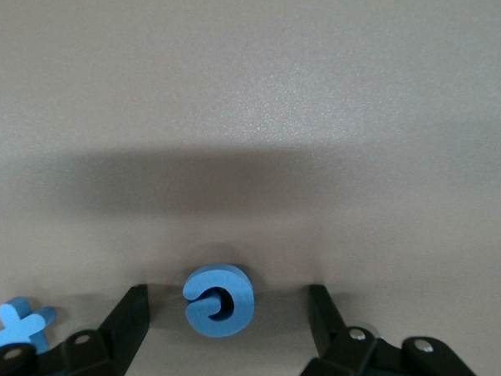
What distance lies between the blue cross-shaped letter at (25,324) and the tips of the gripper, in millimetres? About 92 millimetres from the blue cross-shaped letter at (25,324).
